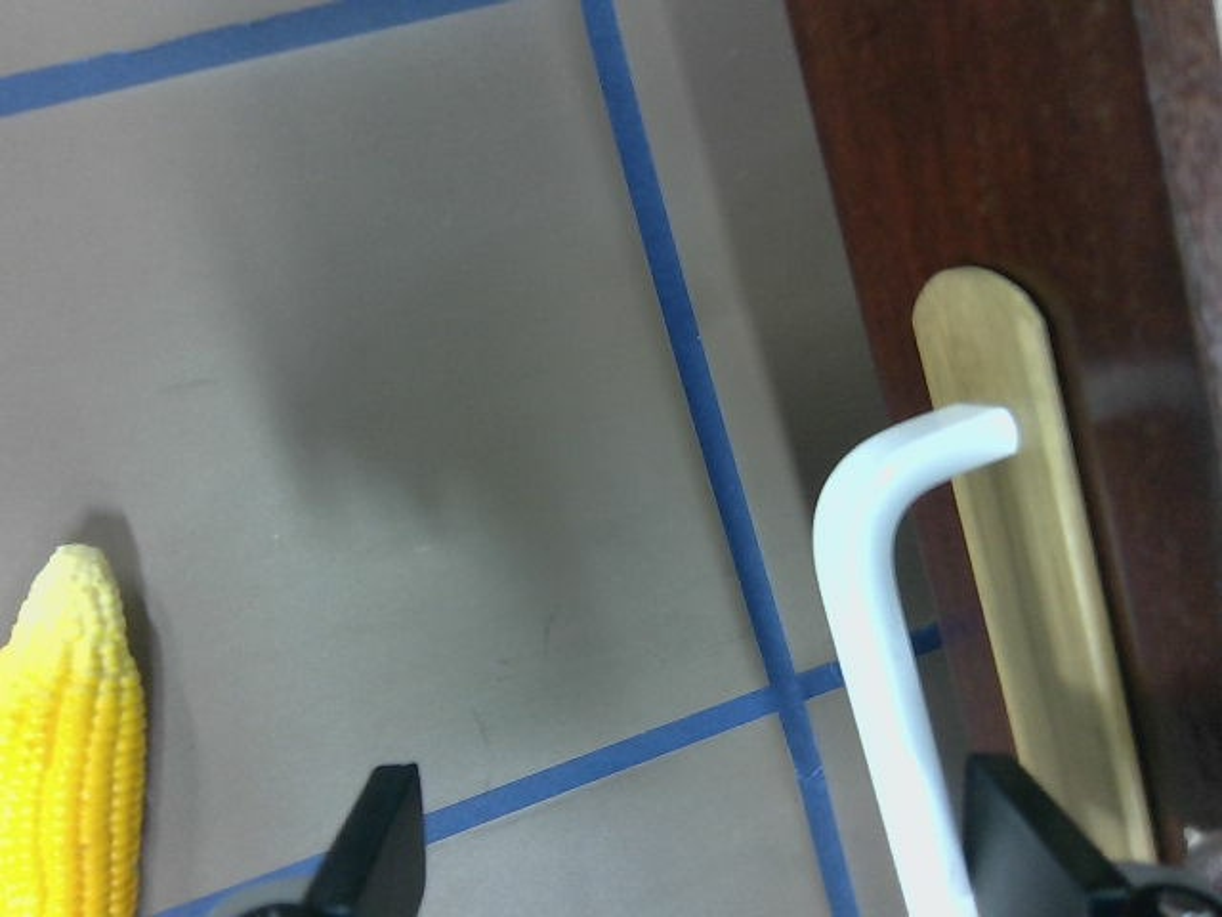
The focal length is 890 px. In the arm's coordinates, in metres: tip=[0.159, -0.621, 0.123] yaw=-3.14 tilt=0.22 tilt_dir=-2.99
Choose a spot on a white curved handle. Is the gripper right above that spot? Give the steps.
White curved handle: pixel (913, 457)
Spot straight below the gripper: (570, 609)
Gap right in the image ≈ 0.034 m
Gap up in the image ≈ 0.059 m
Image right, in the arm's axes = (cos(yaw), sin(yaw)) = (cos(-3.14), sin(-3.14)) = (-1.000, -0.002)
Image up, in the arm's axes = (-sin(yaw), cos(yaw)) = (0.002, -1.000)
Move = gap right × image right + gap up × image up = 0.034 × (-1.000, -0.002) + 0.059 × (0.002, -1.000) = (-0.034, -0.059) m
New position = tip + move = (0.159, -0.621) + (-0.034, -0.059) = (0.125, -0.680) m
Length of the move = √((-0.034)² + (-0.059)²) = 0.068 m
Lined up (within 0.02 m)? 0.068 ≥ 0.02, so no
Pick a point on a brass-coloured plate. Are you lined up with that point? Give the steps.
Brass-coloured plate: pixel (982, 335)
Spot straight below the gripper: (570, 609)
Gap right in the image ≈ 0.047 m
Gap up in the image ≈ 0.079 m
Image right, in the arm's axes = (cos(yaw), sin(yaw)) = (cos(-3.14), sin(-3.14)) = (-1.000, -0.002)
Image up, in the arm's axes = (-sin(yaw), cos(yaw)) = (0.002, -1.000)
Move = gap right × image right + gap up × image up = 0.047 × (-1.000, -0.002) + 0.079 × (0.002, -1.000) = (-0.047, -0.079) m
New position = tip + move = (0.159, -0.621) + (-0.047, -0.079) = (0.112, -0.700) m
Length of the move = √((-0.047)² + (-0.079)²) = 0.092 m
Lined up (within 0.02 m)? 0.092 ≥ 0.02, so no
